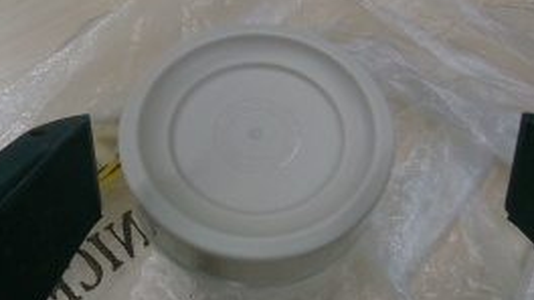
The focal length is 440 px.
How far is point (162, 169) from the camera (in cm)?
12.1
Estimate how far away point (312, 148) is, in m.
0.128
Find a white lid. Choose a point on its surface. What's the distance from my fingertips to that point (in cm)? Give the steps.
Where the fingertips would meet: at (306, 122), depth ≈ 11.2 cm
White lid: at (255, 142), depth ≈ 13.0 cm
Ahead = object depth - fingertip depth = 13.0 - 11.2 = 1.8 cm
Right of the fingertips ≈ -1.3 cm
Down from the fingertips ≈ 0.7 cm
Total distance = √(ahead² + right² + down²) = √(1.8² + (-1.3)² + 0.7²) = 2.3 cm
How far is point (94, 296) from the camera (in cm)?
17.1
